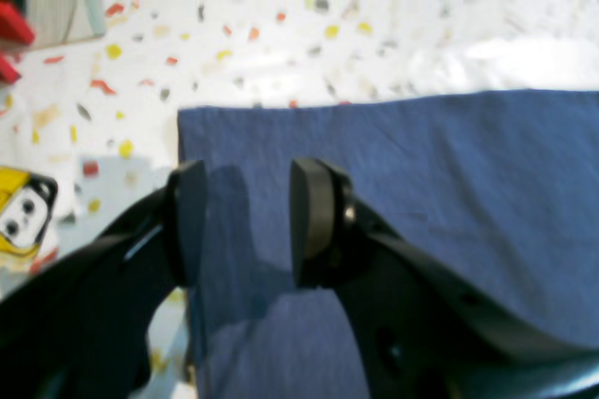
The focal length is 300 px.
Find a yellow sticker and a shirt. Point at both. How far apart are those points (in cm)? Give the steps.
Yellow sticker: at (11, 214), depth: about 18.7 cm
Shirt: at (421, 167), depth: about 20.9 cm
Difference across the image: about 27.0 cm
Depth difference = 20.9 - 18.7 = 2.2 cm
Total distance = sqrt(difference across the image^2 + depth difference^2) = sqrt(27.0^2 + 2.2^2) = 27.1 cm
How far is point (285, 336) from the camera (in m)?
0.18
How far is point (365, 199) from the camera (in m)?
0.20
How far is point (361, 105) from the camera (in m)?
0.22
